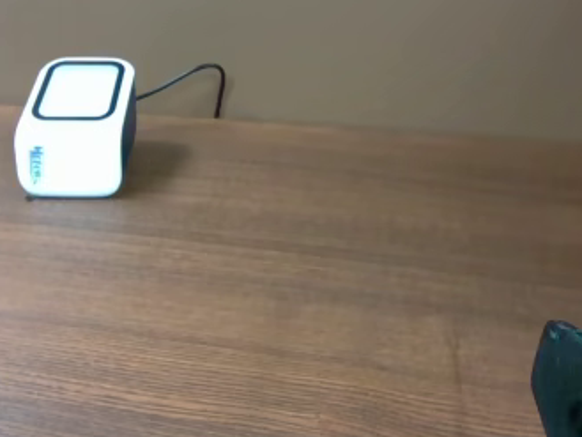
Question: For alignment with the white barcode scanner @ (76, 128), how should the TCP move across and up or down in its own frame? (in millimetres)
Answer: left: 154 millimetres and down: 122 millimetres

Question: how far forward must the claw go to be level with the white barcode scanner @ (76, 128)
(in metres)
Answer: 0.37 metres

